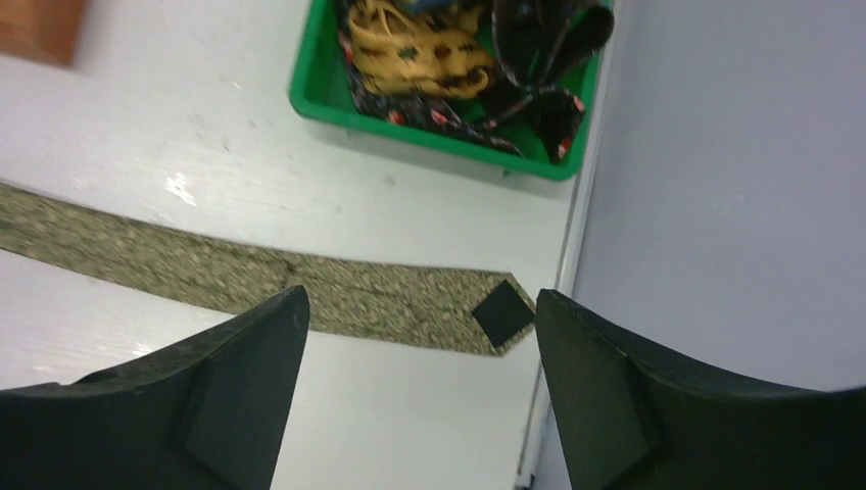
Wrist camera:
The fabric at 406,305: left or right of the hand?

left

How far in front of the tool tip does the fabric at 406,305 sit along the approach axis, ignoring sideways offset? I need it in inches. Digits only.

5.4

